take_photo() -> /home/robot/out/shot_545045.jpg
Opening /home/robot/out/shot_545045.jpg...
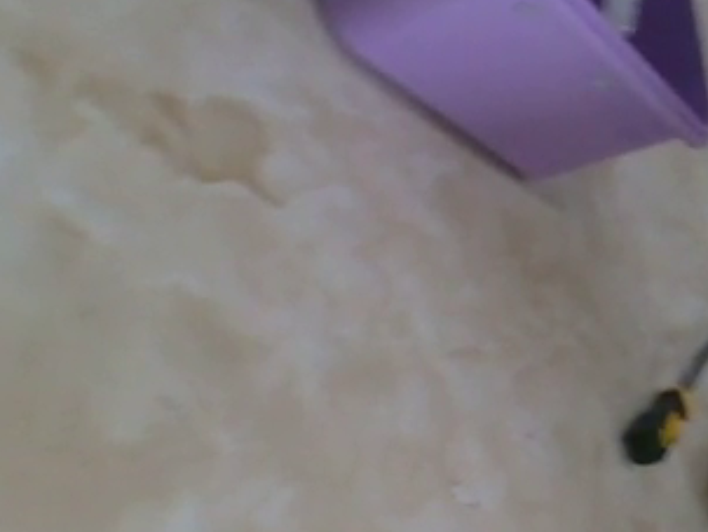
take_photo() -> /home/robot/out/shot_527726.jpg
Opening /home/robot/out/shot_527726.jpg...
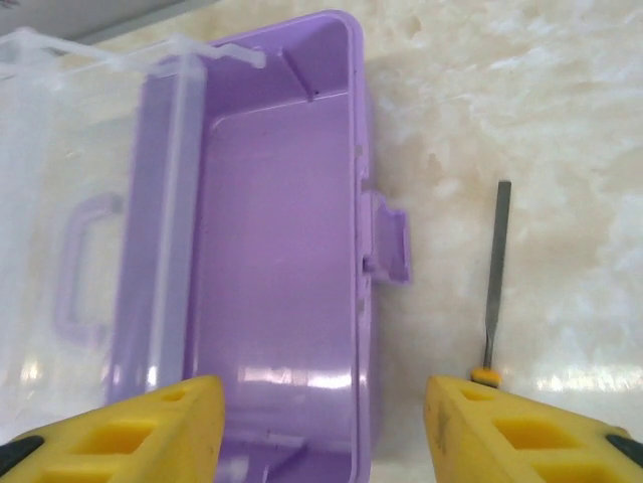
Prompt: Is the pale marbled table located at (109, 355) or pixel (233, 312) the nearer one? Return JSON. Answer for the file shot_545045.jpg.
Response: {"value": "pale marbled table located at (109, 355)"}

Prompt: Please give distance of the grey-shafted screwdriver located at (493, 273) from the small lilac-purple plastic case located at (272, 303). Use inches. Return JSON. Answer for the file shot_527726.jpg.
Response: {"value_in": 5.8}

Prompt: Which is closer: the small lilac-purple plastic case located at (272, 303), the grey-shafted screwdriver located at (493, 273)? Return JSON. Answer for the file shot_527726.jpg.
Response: {"value": "grey-shafted screwdriver"}

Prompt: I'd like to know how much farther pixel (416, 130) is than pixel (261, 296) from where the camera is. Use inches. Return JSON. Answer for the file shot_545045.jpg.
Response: {"value_in": 3.1}

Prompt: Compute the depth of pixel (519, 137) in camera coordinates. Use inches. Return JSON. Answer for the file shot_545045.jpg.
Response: {"value_in": 13.0}

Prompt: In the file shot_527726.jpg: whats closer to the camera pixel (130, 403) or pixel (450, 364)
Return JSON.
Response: {"value": "pixel (130, 403)"}

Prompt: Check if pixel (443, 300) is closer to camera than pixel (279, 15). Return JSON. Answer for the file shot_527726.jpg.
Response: {"value": true}

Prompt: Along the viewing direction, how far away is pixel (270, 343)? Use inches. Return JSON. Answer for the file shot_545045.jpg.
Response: {"value_in": 9.1}

